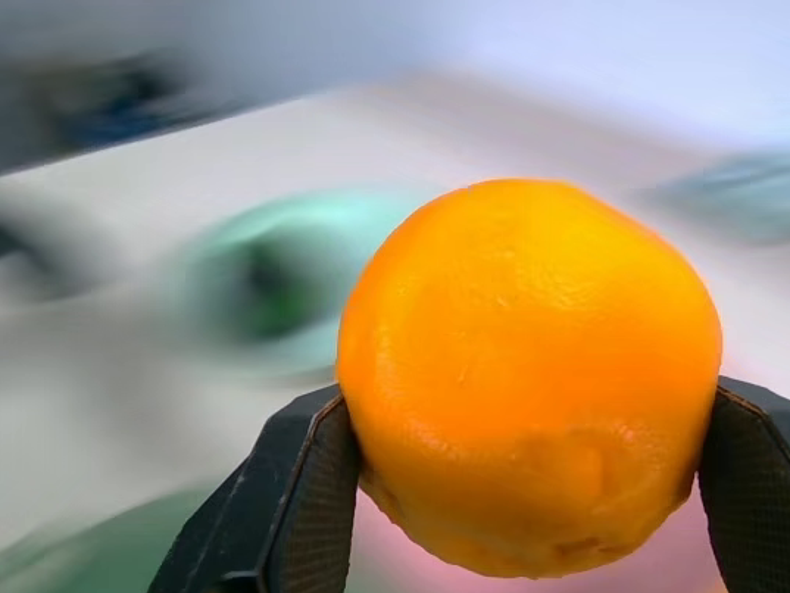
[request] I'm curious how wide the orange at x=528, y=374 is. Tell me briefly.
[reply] Around 2.2 inches across.
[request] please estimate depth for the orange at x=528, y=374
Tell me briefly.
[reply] Approximately 3.0 inches.
